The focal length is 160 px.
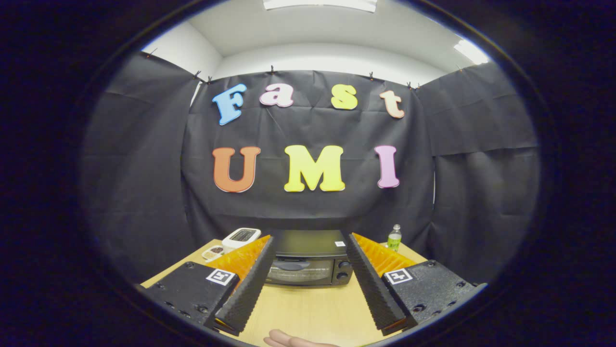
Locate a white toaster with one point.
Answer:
(242, 236)

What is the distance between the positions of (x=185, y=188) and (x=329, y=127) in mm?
1045

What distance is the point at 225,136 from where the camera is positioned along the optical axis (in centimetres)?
88.4

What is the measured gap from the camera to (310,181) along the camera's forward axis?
0.898 m

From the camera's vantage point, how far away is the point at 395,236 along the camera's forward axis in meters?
0.554

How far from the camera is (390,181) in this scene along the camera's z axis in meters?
0.899

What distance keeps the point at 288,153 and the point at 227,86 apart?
0.890 meters

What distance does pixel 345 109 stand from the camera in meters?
0.988

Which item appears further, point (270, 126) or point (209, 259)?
point (270, 126)

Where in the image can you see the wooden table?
(308, 308)

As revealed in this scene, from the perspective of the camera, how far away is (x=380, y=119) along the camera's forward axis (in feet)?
3.211

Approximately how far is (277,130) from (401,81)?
135.0 centimetres

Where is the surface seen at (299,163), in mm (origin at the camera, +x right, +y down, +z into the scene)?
(-77, -109, 915)

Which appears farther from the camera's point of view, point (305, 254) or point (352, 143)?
point (352, 143)

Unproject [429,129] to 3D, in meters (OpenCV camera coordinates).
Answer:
(0.942, -0.460, 0.947)

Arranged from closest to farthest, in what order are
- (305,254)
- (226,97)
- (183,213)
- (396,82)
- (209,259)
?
(305,254)
(209,259)
(183,213)
(226,97)
(396,82)

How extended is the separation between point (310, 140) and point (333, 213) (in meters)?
0.518

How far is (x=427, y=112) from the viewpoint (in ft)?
3.065

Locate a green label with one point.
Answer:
(393, 239)

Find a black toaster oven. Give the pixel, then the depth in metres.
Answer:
(308, 260), 0.389 metres

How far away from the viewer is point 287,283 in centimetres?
41.1
